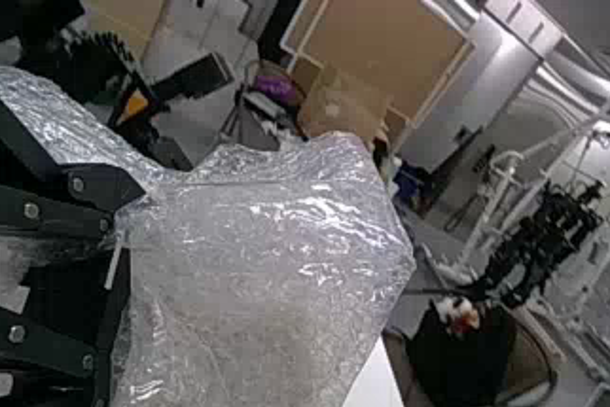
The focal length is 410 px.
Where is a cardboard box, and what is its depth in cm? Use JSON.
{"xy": [345, 106], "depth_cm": 186.9}
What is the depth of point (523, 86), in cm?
435.6
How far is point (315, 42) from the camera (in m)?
3.281
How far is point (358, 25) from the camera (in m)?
3.282
